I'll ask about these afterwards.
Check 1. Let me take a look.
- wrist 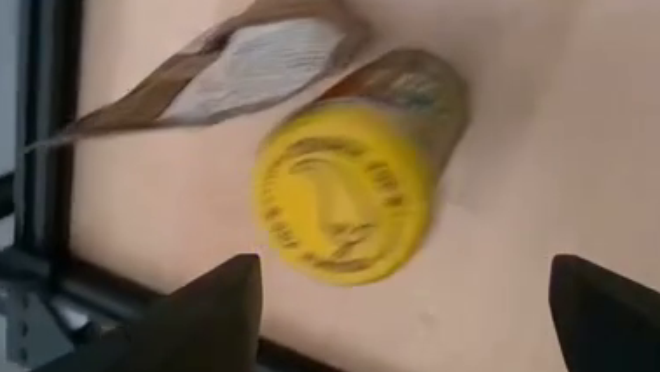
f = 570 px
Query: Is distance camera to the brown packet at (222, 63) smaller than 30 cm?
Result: yes
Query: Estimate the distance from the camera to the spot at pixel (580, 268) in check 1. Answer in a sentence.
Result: Measured from the camera, the spot at pixel (580, 268) in check 1 is 9.7 cm away.
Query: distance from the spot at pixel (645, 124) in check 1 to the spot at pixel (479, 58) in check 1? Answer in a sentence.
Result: The spot at pixel (479, 58) in check 1 lies at a distance from the spot at pixel (645, 124) in check 1 of about 6.8 cm.
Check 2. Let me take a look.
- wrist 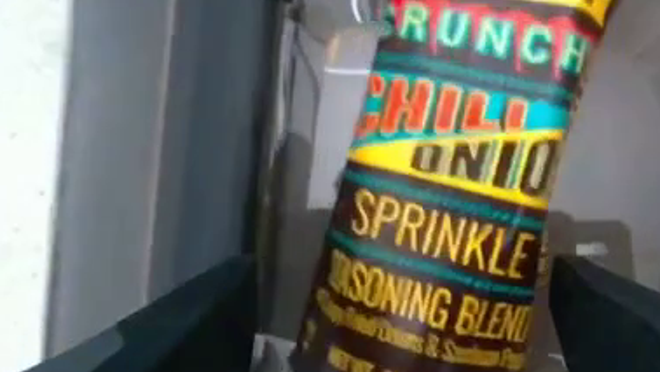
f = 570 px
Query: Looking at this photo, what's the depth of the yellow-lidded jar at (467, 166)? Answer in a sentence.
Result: The yellow-lidded jar at (467, 166) is at a depth of 9.2 cm.
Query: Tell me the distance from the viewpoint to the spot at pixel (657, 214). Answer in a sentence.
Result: The distance between the lens and the spot at pixel (657, 214) is 13.5 cm.
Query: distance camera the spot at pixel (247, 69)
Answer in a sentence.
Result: Measured from the camera, the spot at pixel (247, 69) is 13.9 cm away.
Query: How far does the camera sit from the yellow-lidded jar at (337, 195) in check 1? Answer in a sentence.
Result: The yellow-lidded jar at (337, 195) in check 1 sits 13.9 cm from the camera.
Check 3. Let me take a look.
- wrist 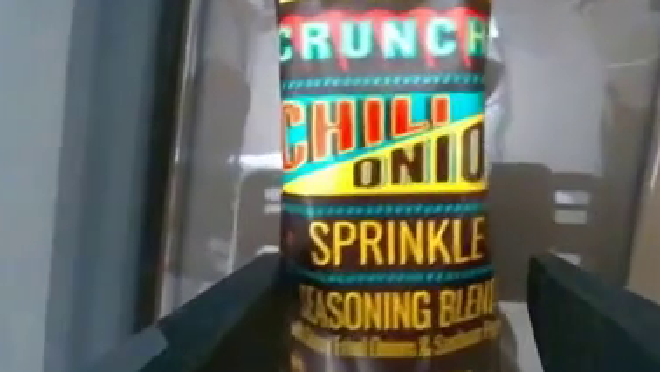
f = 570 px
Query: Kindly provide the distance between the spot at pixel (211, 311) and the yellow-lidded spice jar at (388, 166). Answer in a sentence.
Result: The real-world distance between the spot at pixel (211, 311) and the yellow-lidded spice jar at (388, 166) is approximately 3.4 cm.
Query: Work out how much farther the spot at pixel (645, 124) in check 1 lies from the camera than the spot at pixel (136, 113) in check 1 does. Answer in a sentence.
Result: Seen from the camera, the spot at pixel (645, 124) in check 1 lies further off than the spot at pixel (136, 113) in check 1 by about 5.5 cm.
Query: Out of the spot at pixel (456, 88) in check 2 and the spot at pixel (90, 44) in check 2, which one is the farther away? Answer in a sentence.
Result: Of the two, the spot at pixel (456, 88) in check 2 and the spot at pixel (90, 44) in check 2, the farther is the spot at pixel (90, 44) in check 2.
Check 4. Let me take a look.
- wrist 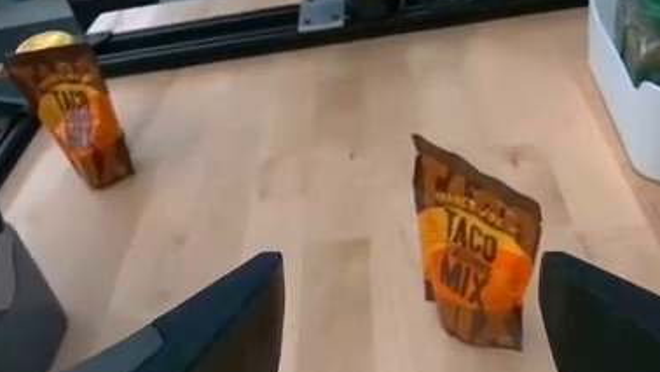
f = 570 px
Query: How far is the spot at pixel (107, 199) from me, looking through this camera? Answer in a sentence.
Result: Measured from the camera, the spot at pixel (107, 199) is 49.4 cm away.
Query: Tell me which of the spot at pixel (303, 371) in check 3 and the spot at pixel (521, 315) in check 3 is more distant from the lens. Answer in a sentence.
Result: Of the pair the spot at pixel (303, 371) in check 3 and the spot at pixel (521, 315) in check 3, the one farther out is the spot at pixel (521, 315) in check 3.
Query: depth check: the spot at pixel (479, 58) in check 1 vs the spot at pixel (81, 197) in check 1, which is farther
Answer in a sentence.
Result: From the camera's viewpoint, the farther of the spot at pixel (479, 58) in check 1 and the spot at pixel (81, 197) in check 1 is the spot at pixel (81, 197) in check 1.
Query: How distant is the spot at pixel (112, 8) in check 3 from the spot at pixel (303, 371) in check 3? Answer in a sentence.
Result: The direct distance between the spot at pixel (303, 371) in check 3 and the spot at pixel (112, 8) in check 3 works out to 9.9 cm.
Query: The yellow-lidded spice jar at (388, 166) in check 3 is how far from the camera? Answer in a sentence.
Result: The yellow-lidded spice jar at (388, 166) in check 3 lies at roughly 9.0 cm from the camera.
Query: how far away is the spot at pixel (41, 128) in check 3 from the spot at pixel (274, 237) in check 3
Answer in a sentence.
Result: The spot at pixel (274, 237) in check 3 and the spot at pixel (41, 128) in check 3 are 6.6 cm apart.
